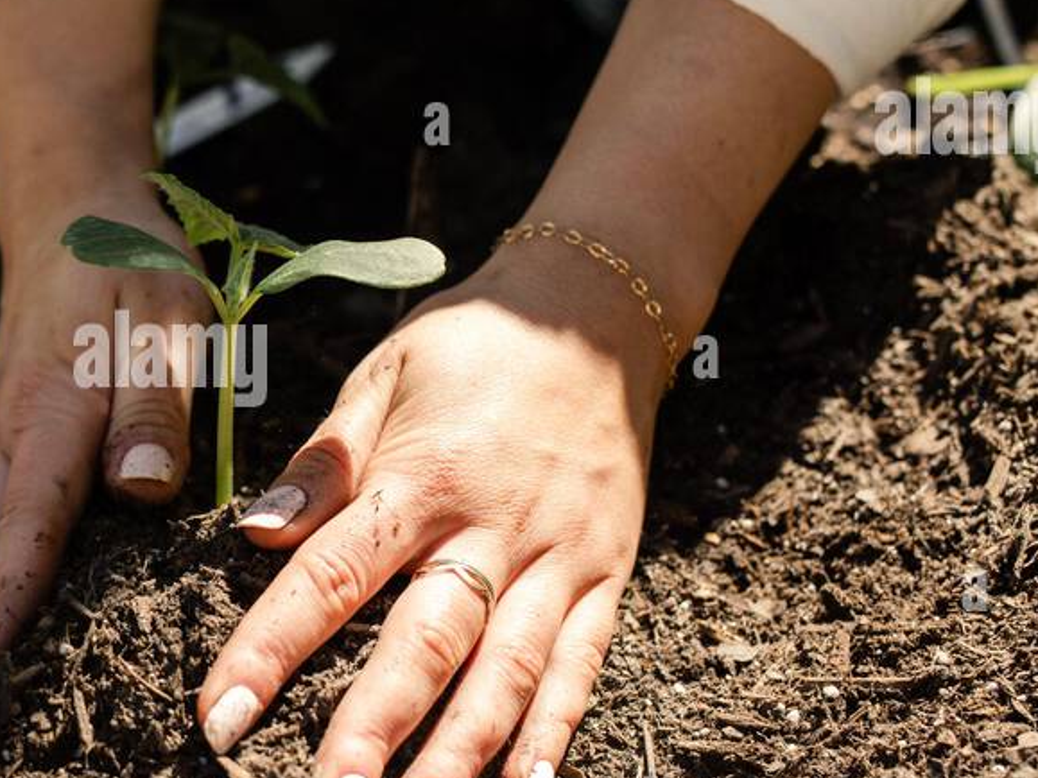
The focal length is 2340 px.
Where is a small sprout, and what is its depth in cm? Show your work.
Position in the image: (246, 275)
Endpoints: (69, 246), (436, 278)
Apparent span = √((436 - 69)² + (278 - 246)²) = 368 px
Actual span ≈ 11.1 cm
Distance from the camera = focal length × actual span / apparent span = 2340 × 11.1 / 368 = 70.6 cm
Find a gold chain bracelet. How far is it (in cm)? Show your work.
Position in the image: (619, 269)
Endpoints: (520, 223), (680, 343)
Apparent span = √((680 - 520)² + (343 - 223)²) = 200 px
Actual span ≈ 6.3 cm
Distance from the camera = focal length × actual span / apparent span = 2340 × 6.3 / 200 = 73.7 cm
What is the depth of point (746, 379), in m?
0.833
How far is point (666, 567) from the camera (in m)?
0.769
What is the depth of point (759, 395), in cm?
82.8
